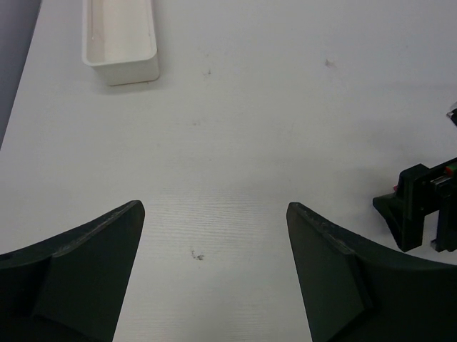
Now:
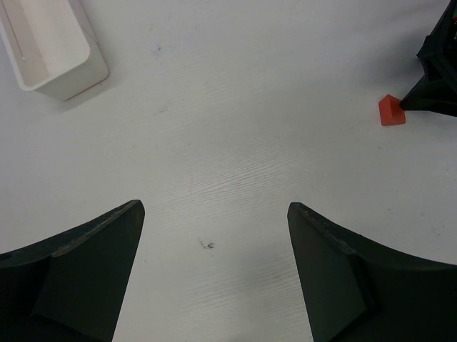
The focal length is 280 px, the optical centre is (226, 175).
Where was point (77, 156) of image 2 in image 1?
[102, 136]
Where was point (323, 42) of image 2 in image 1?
[347, 116]
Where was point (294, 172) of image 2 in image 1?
hidden
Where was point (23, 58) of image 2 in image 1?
[91, 38]
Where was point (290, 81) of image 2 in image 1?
[312, 137]
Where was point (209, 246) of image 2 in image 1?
[199, 257]
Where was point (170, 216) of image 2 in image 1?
[171, 218]
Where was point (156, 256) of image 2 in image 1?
[144, 251]
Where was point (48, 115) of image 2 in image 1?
[89, 93]
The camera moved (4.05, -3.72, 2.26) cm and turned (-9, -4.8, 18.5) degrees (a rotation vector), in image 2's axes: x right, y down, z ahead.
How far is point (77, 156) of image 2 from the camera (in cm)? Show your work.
Same point in image 1: (102, 136)
Lens distortion: small
Corrected for the turn = (102, 136) rotated by (9, 4.8, -18.5) degrees = (114, 131)
Shift in x = 114 - 77 = 37 px
Pixels from centre = 114 - 226 = -112 px
Depth = (focal length * move right - pixels from centre * move ahead) / shift = (280 * 4.05 - (-112) * 2.26) / 37 = (1134 - (-253.12)) / 37 = 1387.12 / 37 = 37.5 cm
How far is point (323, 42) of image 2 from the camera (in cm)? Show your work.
Same point in image 1: (347, 116)
Lens distortion: small
Corrected for the turn = (347, 116) rotated by (9, 4.8, -18.5) degrees = (348, 22)
Shift in x = 348 - 323 = 25 px
Pixels from centre = 348 - 226 = 122 px
Depth = (focal length * move right - pixels from centre * move ahead) / shift = (280 * 4.05 - 122 * 2.26) / 25 = (1134 - 275.72) / 25 = 858.28 / 25 = 34.3 cm
